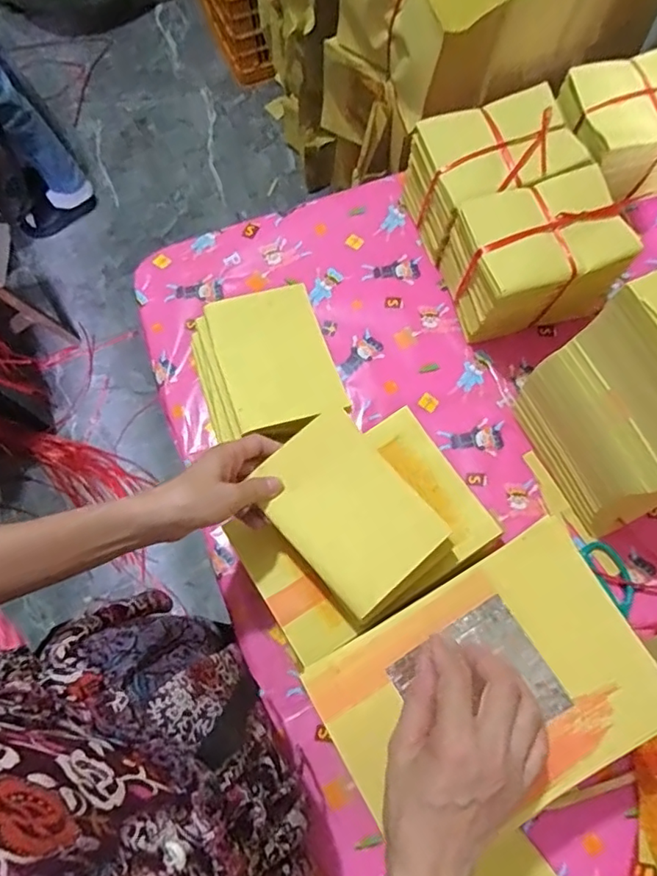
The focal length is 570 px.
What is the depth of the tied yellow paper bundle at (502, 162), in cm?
70.4
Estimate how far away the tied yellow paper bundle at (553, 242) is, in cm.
66.8
